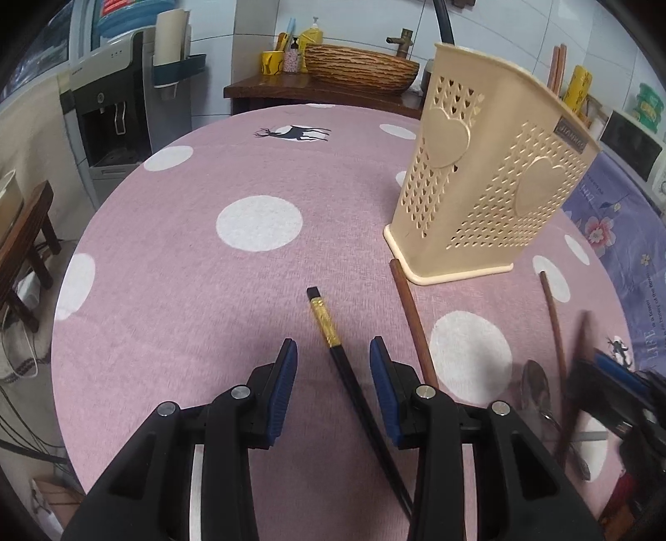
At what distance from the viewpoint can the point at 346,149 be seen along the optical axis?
305 millimetres

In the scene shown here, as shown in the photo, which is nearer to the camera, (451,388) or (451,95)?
(451,95)

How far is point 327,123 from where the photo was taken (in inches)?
14.39

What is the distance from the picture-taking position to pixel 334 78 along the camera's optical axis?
58.8 cm

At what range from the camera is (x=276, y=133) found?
0.31 metres

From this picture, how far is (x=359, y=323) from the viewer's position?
0.15 meters

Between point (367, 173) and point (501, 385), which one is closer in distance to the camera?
point (501, 385)

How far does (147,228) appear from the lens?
0.17 meters

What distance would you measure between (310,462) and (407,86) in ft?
3.05

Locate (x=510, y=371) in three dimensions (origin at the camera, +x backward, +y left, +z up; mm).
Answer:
(-144, -128, -67)

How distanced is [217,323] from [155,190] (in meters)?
0.18

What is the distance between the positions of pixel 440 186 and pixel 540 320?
0.17m

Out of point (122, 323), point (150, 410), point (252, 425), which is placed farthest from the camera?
point (122, 323)

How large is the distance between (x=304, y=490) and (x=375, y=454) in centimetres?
4.1

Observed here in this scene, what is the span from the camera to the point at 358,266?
0.18m

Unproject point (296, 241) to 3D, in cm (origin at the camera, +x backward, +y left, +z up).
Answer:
(-18.8, 2.7, 2.8)

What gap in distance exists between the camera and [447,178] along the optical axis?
12.4 cm

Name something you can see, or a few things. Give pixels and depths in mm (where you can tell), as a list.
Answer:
- woven basket [358, 71]: 543 mm
- water dispenser [120, 103]
- gold band [325, 320]
